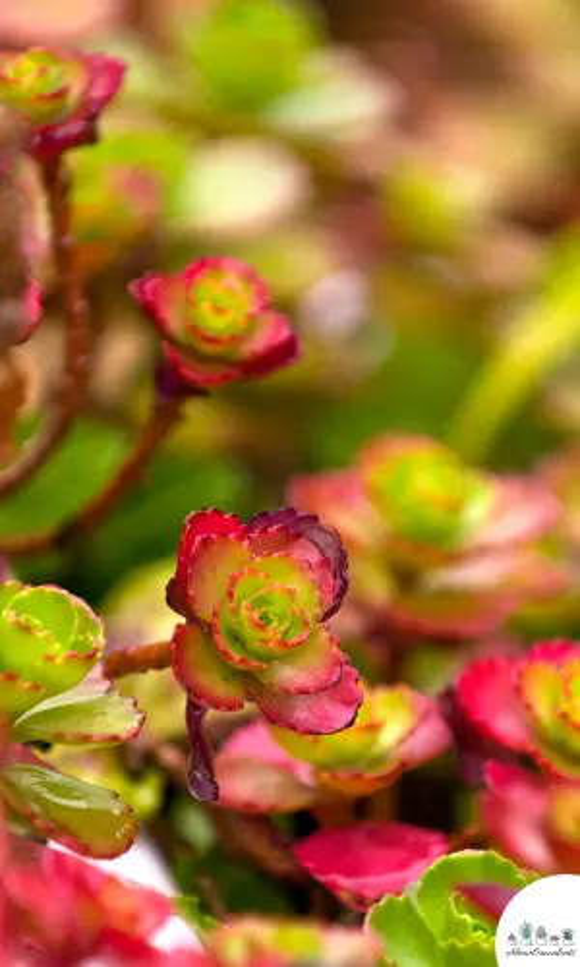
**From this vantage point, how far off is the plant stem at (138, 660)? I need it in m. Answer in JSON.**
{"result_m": 0.225}

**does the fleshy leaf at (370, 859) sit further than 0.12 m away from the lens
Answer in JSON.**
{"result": true}

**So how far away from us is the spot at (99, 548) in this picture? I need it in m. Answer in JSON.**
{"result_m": 0.332}

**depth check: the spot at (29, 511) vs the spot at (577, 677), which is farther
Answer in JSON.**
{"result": "spot at (29, 511)"}

